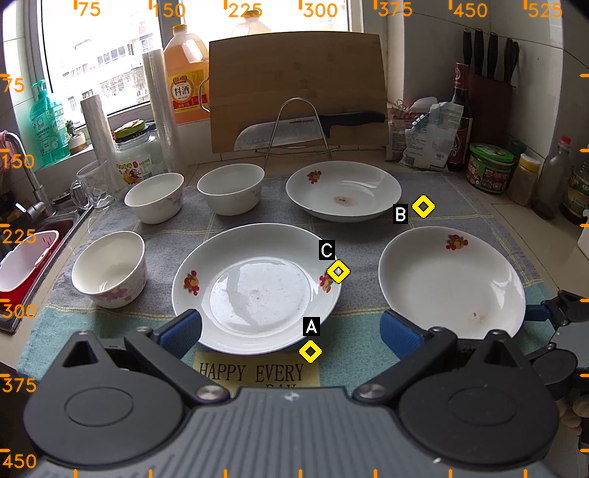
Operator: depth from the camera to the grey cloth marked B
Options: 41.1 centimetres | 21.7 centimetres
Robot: 41.1 centimetres
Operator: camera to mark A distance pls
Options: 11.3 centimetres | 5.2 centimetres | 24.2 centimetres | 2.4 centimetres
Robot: 24.2 centimetres
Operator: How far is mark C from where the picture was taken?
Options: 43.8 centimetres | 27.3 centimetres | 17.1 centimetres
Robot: 27.3 centimetres
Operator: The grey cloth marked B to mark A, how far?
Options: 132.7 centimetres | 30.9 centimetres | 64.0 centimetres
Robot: 30.9 centimetres
